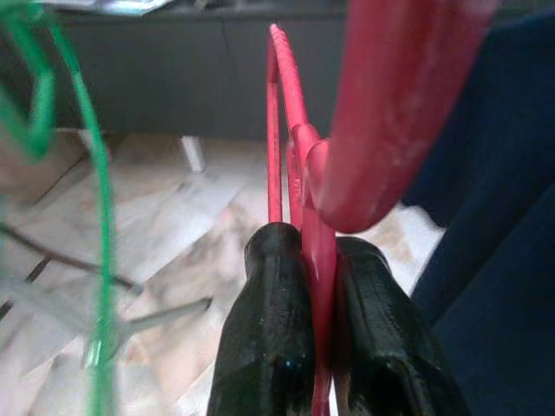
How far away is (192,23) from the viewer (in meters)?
0.80

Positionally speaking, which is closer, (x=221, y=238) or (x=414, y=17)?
(x=414, y=17)

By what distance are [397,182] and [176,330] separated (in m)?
0.88

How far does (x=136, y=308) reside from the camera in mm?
897

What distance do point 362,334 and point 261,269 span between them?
0.075 feet

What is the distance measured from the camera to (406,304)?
0.214 feet

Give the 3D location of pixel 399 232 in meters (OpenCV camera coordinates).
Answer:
(0.333, 0.075, 0.976)

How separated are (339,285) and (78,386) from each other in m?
0.94

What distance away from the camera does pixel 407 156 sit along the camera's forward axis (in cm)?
7.0

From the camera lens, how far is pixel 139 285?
928mm

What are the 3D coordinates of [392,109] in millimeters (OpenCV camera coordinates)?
(21, -18, 66)

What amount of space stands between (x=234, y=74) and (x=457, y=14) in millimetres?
844

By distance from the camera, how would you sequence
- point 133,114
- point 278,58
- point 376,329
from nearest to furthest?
point 376,329
point 278,58
point 133,114

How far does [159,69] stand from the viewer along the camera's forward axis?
2.882 feet

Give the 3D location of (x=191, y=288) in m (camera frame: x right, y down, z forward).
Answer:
(-0.233, 0.218, 0.925)

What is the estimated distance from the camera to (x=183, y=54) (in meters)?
0.84

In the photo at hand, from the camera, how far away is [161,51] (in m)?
0.85

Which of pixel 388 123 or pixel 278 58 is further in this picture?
pixel 278 58

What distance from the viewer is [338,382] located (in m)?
0.07

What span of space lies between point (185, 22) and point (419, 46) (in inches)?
34.16

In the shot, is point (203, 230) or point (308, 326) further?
point (203, 230)

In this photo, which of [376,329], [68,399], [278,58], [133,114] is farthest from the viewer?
[133,114]
